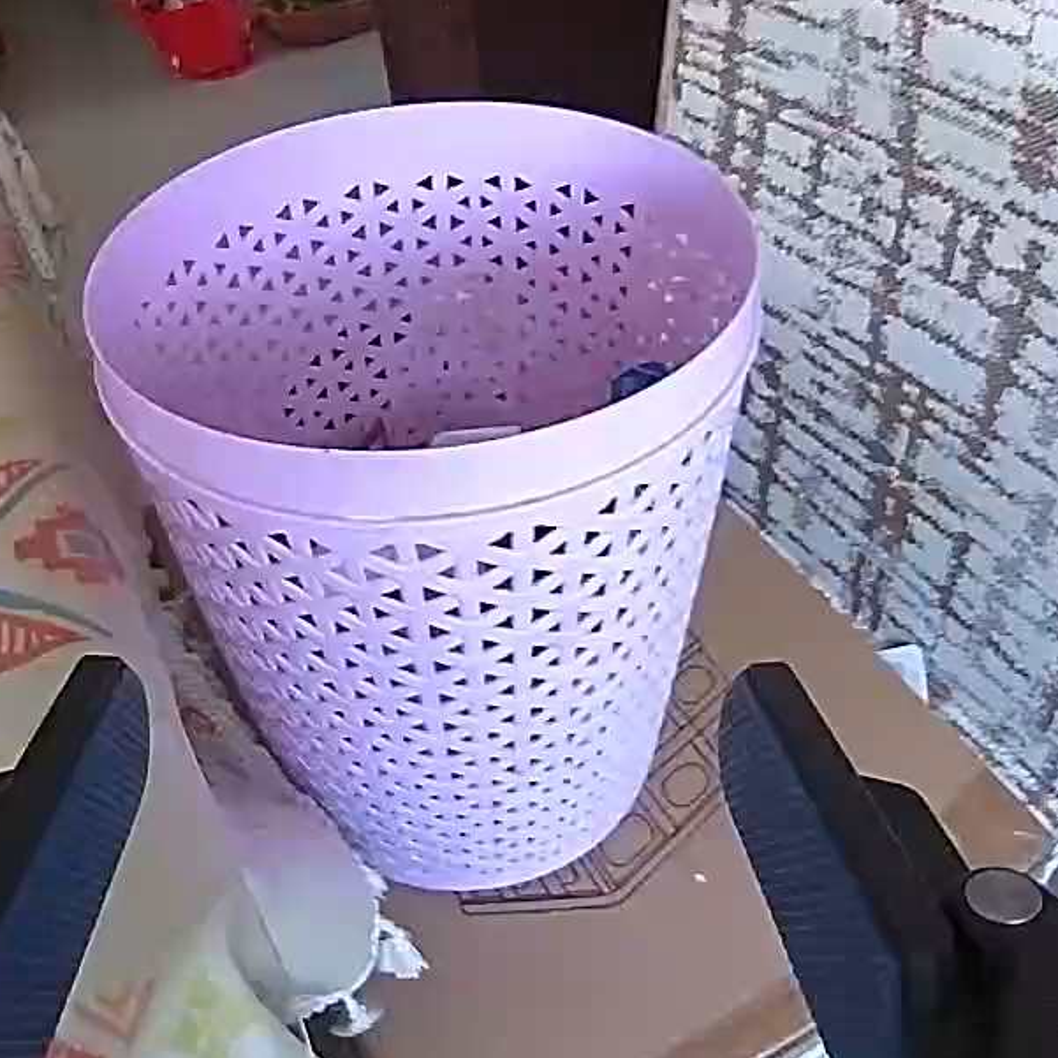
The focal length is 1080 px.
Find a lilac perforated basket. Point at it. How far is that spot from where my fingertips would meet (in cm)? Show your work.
Where the fingertips would meet: pixel (440, 690), depth ≈ 12.9 cm
Lilac perforated basket: pixel (455, 636), depth ≈ 29.1 cm
Ahead = object depth − fingertip depth = 29.1 − 12.9 = 16.2 cm
Right of the fingertips ≈ 0.5 cm
Down from the fingertips ≈ 3.0 cm
Total distance = √(ahead² + right² + down²) = √(16.2² + 0.5² + 3.0²) = 16.5 cm
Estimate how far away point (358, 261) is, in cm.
44.0
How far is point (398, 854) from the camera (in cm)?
40.1
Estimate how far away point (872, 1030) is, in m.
0.068
